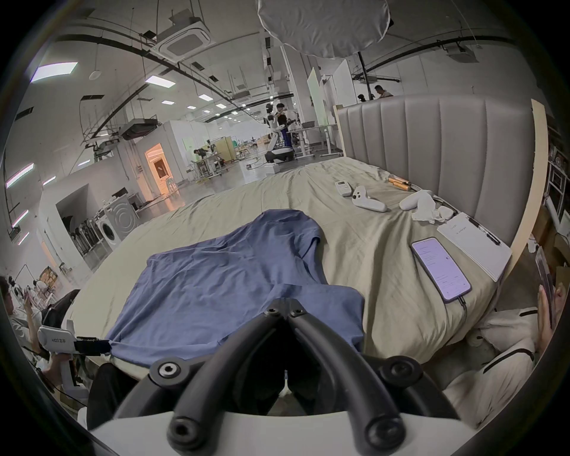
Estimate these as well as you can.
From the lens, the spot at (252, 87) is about 580 cm away.
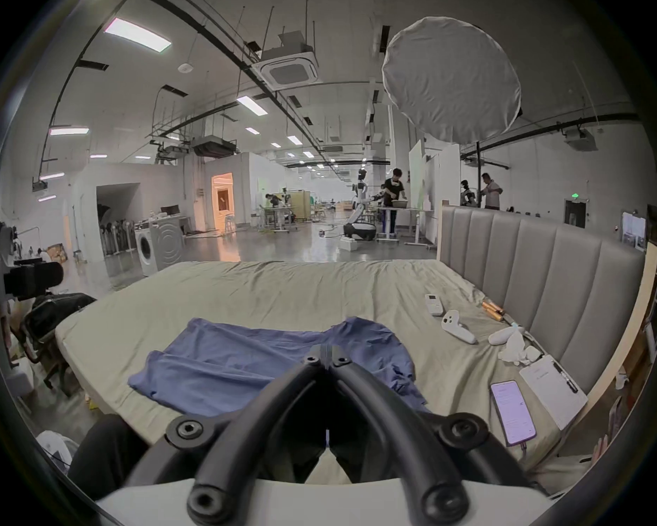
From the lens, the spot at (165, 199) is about 576 cm away.
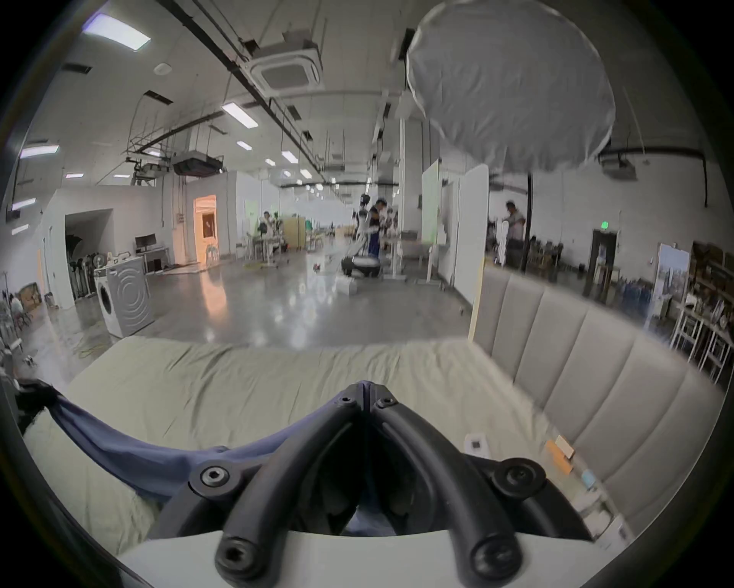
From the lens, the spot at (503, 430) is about 42 cm away.
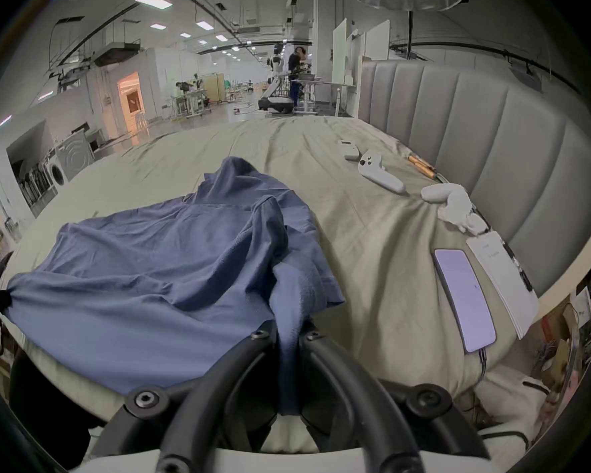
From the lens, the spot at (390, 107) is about 59 cm away.
